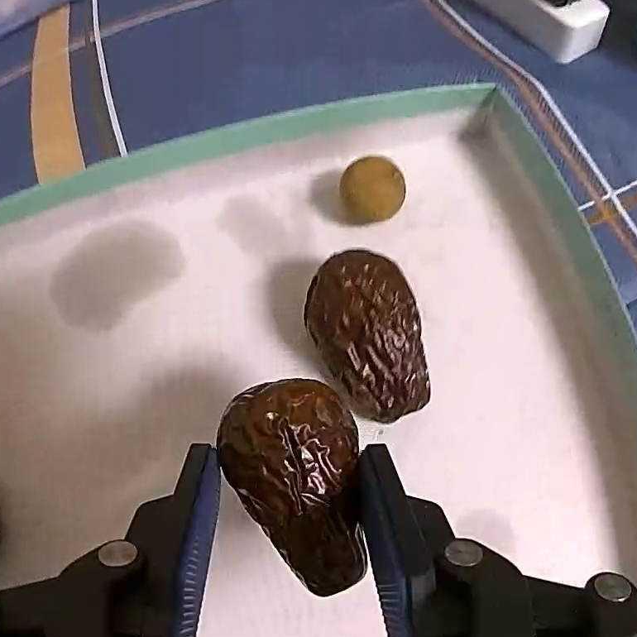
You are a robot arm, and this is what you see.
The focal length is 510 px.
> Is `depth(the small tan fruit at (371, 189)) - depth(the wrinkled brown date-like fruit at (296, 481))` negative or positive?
positive
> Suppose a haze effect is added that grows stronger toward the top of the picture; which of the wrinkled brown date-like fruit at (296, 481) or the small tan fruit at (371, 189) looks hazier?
the small tan fruit
